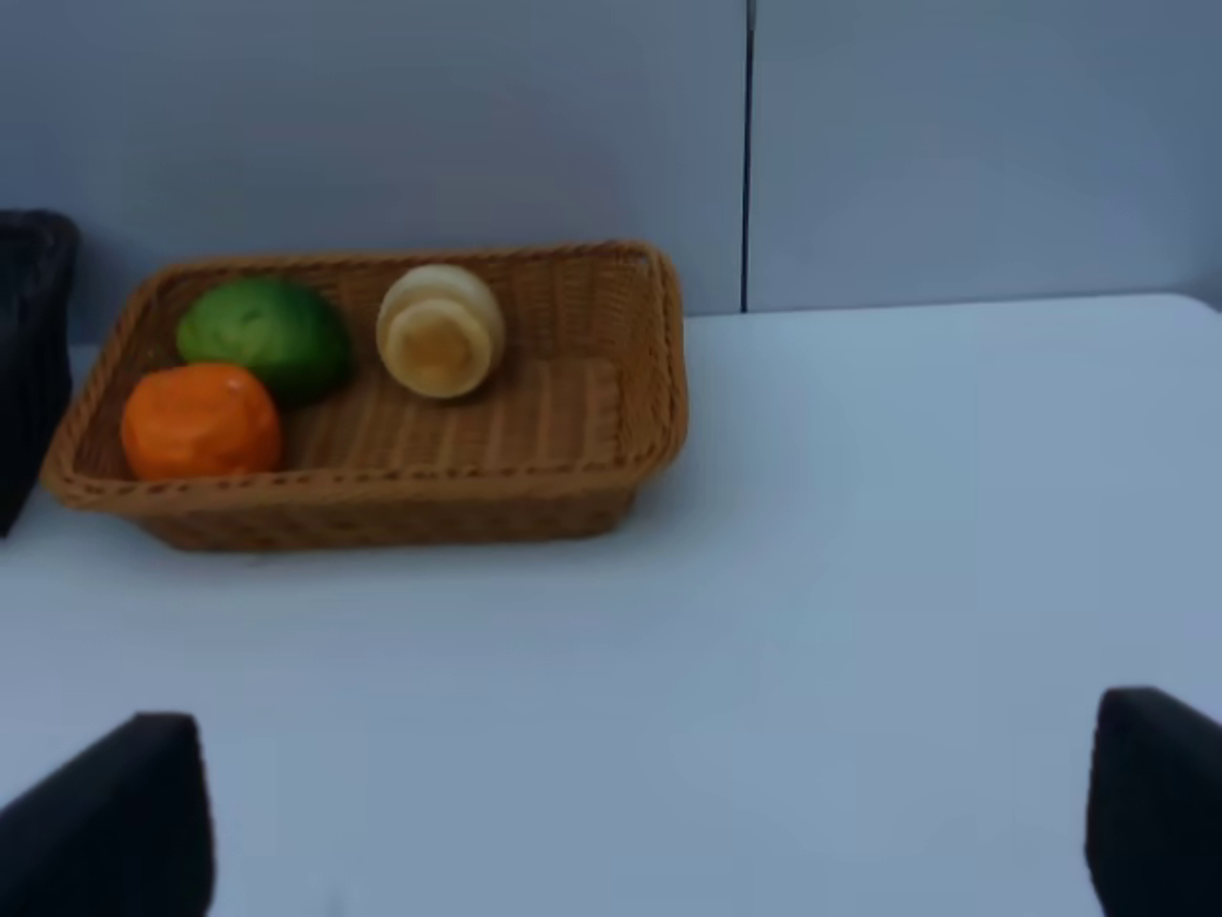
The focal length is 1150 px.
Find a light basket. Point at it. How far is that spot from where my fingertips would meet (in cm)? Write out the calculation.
Where the fingertips would meet: pixel (652, 761), depth ≈ 12.0 cm
Light basket: pixel (384, 505), depth ≈ 51.7 cm
Forward = object depth − fingertip depth = 51.7 − 12.0 = 39.7 cm
Right of the fingertips ≈ -10.5 cm
Down from the fingertips ≈ -1.3 cm
Total distance = √(forward² + right² + down²) = √(39.7² + (-10.5)² + (-1.3)²) = 41.1 cm
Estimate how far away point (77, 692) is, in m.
0.52
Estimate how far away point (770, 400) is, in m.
0.65
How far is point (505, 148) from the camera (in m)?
0.64
